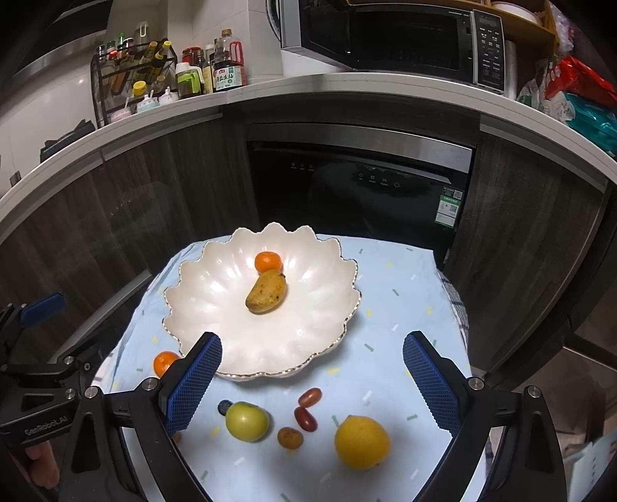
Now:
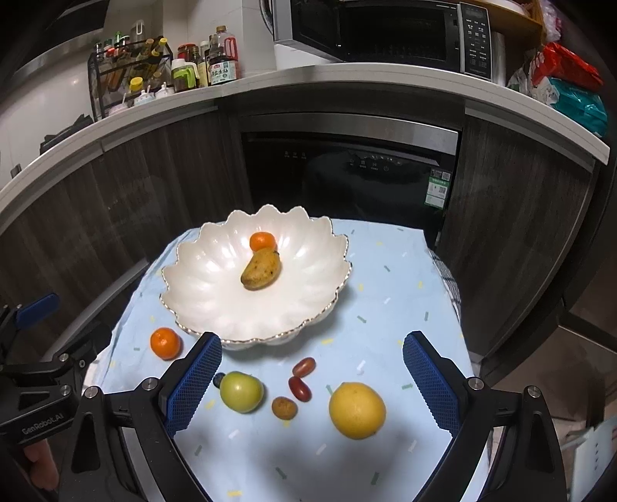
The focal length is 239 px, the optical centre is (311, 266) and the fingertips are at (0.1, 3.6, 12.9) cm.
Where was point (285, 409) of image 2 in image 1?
[291, 441]
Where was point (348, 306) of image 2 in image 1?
[355, 334]
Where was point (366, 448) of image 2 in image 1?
[370, 476]
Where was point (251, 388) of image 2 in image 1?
[257, 419]
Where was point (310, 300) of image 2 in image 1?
[317, 327]
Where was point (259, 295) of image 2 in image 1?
[265, 320]
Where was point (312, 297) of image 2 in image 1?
[319, 324]
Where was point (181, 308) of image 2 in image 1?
[184, 333]
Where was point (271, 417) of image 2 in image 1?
[276, 446]
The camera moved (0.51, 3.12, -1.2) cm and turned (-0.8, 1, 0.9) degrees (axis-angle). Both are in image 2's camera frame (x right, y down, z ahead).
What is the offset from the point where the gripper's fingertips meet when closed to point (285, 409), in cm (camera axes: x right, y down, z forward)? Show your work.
Match in image 1: (291, 441)
Lens distortion: too large to triangulate
Depth by eye ≈ 21.3 cm
Right of the camera ≈ -2.7 cm
Down from the camera ≈ 14.8 cm
From the fingertips = (right, down, depth) − fingertips = (-2.7, 14.8, 21.3) − (0.1, 3.6, 12.9) = (-2.8, 11.2, 8.4) cm
If I closed now, would that point be between the fingertips? no
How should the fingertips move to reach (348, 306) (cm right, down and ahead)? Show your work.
Match in image 1: (355, 334)
Lens distortion: small
Without the rotation = (355, 334) rotated by (0.8, -1, -0.9) degrees = (352, 330)
Disparity in y = 330 − 306 = 24 px
Pixels from centre = 330 − 266 = 64 px
Depth = (focal length × move down − pixels from centre × move ahead) / disparity = (239 × 3.12 − 64 × (-1.2)) / 24 = (745.68 − (-76.8)) / 24 = 822.48 / 24 = 34.3 cm
Right of the camera ≈ 5.4 cm
Down from the camera ≈ 5.9 cm
From the fingertips = (right, down, depth) − fingertips = (5.4, 5.9, 34.3) − (0.1, 3.6, 12.9) = (5.3, 2.3, 21.4) cm
If I closed now, would that point be between the fingertips? no
